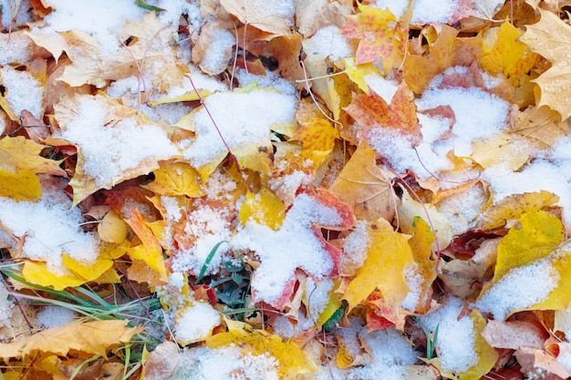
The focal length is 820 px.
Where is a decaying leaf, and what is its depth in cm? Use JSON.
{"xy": [383, 270], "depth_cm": 56.8}
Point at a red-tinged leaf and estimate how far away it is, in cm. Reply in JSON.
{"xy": [295, 245], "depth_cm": 58.5}
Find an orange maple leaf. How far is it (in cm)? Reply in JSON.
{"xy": [387, 113], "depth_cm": 59.8}
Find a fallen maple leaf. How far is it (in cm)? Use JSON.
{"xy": [121, 60], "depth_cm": 61.8}
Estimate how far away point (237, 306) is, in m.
0.598
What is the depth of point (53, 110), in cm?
61.0
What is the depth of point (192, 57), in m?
0.638
